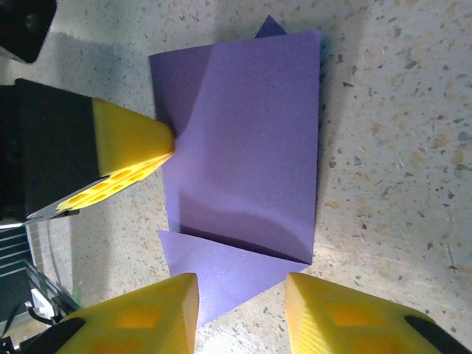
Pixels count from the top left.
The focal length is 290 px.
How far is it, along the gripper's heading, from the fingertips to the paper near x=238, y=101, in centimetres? 6.4 centimetres
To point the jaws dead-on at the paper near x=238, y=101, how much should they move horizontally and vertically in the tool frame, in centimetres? left 0.1 centimetres, up 4.6 centimetres
